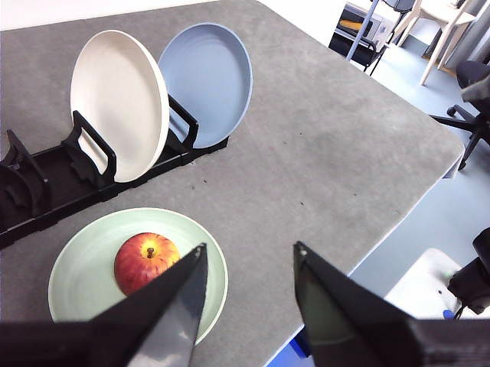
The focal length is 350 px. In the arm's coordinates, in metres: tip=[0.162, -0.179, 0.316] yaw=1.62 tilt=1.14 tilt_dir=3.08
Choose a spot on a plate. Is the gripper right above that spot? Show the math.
Plate: pixel (84, 275)
Going straight down, the gripper lands: below the picture
Gap right in the picture ≈ -0.131 m
Gap up in the picture ≈ 0.138 m
Picture right, in the arm's axes = (cos(yaw), sin(yaw)) = (cos(1.62), sin(1.62)) = (-0.049, 0.999)
Picture up, in the arm's axes = (-sin(yaw), cos(yaw)) = (-0.999, -0.049)
Move = gap right · picture right + gap up · picture up = -0.131 · (-0.049, 0.999) + 0.138 · (-0.999, -0.049) = (-0.131, -0.138) m
Goal = tip + move = (0.162, -0.179) + (-0.131, -0.138) = (0.031, -0.317) m
Length of the move = √((-0.131)² + (-0.138)²) = 0.190 m
Lined up (within 0.02 m)? 0.190 ≥ 0.02, so no
